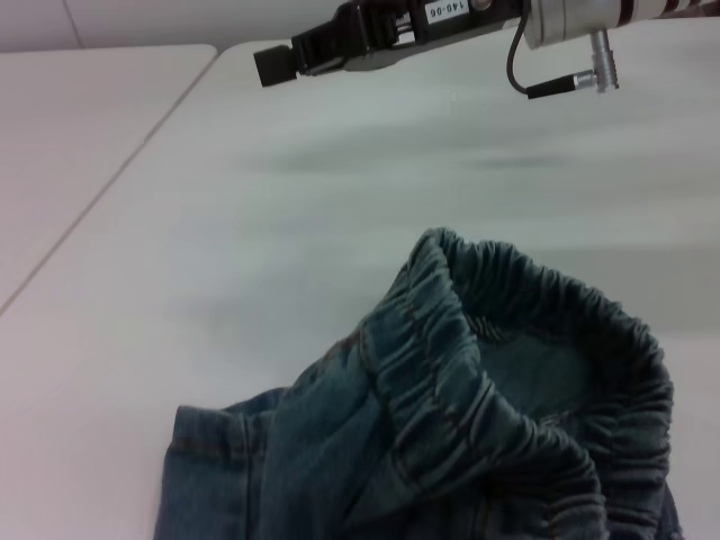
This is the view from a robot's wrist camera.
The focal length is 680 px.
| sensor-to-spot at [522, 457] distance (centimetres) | 20.9 |
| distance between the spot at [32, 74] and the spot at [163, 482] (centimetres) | 59.5 |
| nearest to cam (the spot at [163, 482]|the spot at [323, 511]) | spot at [323, 511] |
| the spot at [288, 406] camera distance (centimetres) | 26.6 |
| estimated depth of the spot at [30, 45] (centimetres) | 79.9 |
